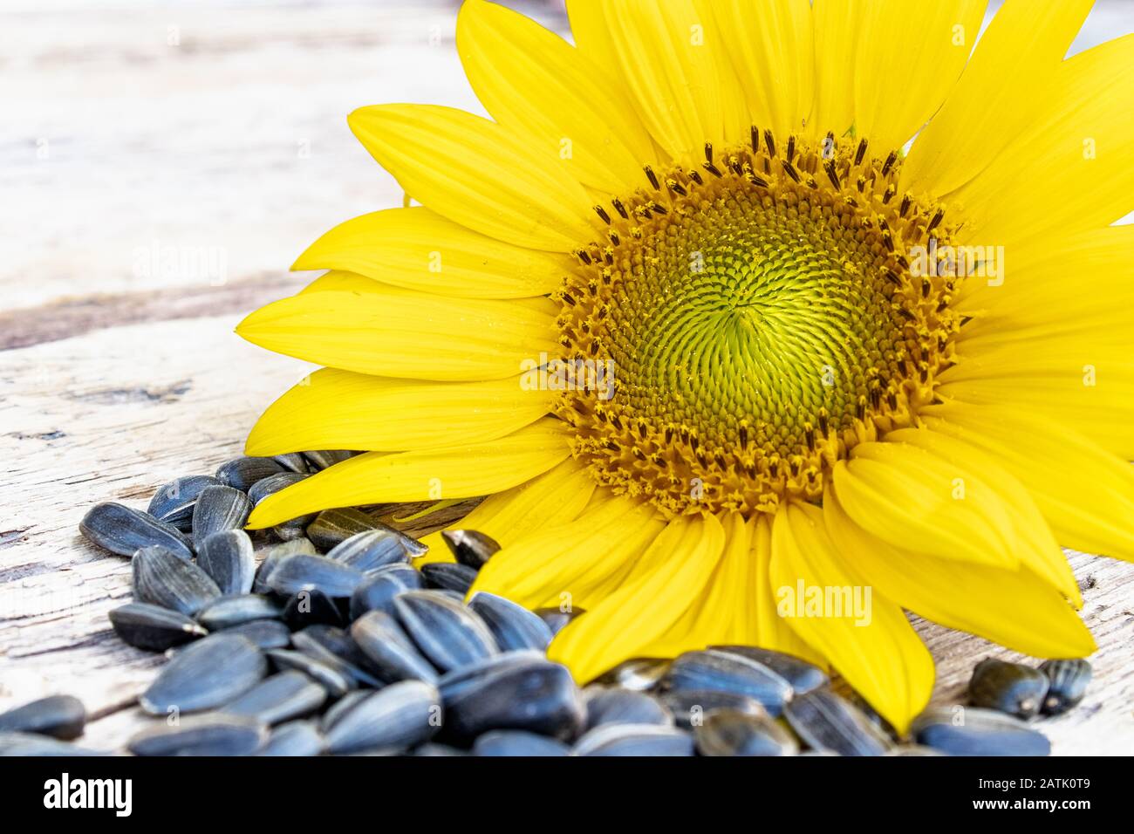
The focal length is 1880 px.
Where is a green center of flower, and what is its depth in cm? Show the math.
Position in the image: (752, 325)
Opposite edges: (585, 459), (911, 200)
Apparent size = √((911 - 585)² + (459 - 200)²) = 416 px
Real size ≈ 3.8 cm
Distance = focal length · real size / apparent size = 1880 · 3.8 / 416 = 17.2 cm
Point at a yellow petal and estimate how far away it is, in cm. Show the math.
Position in the image: (404, 334)
Opposite edges: (241, 324), (558, 345)
Apparent size = √((558 - 241)² + (345 - 324)²) = 318 px
Real size ≈ 3.0 cm
Distance = focal length · real size / apparent size = 1880 · 3.0 / 318 = 17.7 cm
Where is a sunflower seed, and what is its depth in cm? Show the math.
Position in the image: (516, 702)
Opposite edges: (445, 709), (581, 697)
Apparent size = √((581 - 445)² + (709 - 697)²) = 137 px
Real size ≈ 1.1 cm
Distance = focal length · real size / apparent size = 1880 · 1.1 / 137 = 15.1 cm
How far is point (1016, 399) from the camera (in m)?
0.159
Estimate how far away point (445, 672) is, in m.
0.152
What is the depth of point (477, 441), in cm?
17.6
